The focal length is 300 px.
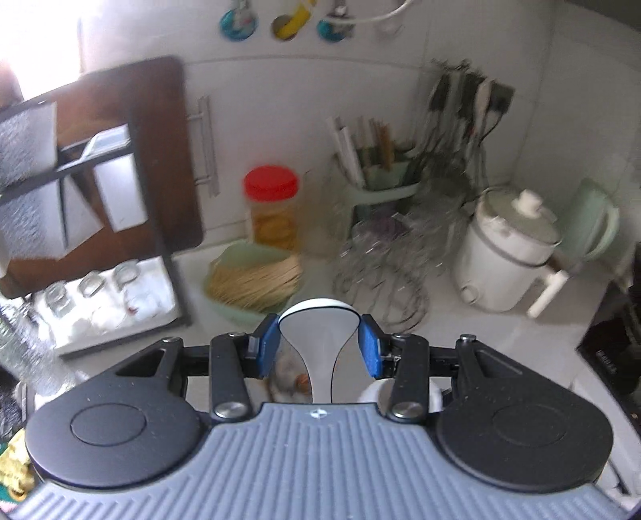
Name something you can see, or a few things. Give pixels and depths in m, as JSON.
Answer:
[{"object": "white ceramic spoon", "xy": [316, 340], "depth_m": 0.155}]

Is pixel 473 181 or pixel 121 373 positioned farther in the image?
pixel 473 181

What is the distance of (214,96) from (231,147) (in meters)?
0.095

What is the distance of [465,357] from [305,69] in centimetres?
48.3

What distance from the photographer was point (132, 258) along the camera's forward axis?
1.316 ft

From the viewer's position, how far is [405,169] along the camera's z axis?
58.9 centimetres

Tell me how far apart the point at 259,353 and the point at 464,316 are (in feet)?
1.591

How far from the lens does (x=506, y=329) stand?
0.469 meters

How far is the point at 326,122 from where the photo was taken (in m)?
0.510

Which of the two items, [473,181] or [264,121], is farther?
[473,181]

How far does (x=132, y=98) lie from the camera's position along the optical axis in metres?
0.307

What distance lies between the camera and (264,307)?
0.422 m

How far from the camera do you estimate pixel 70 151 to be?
9.60 inches

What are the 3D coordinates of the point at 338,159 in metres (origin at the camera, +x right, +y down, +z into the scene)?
(0.033, -0.165, 0.523)

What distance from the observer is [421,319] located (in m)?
0.478

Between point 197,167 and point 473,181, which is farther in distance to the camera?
point 473,181

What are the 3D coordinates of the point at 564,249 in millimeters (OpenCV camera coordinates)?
(643, -6, 597)

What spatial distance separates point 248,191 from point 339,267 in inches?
8.66
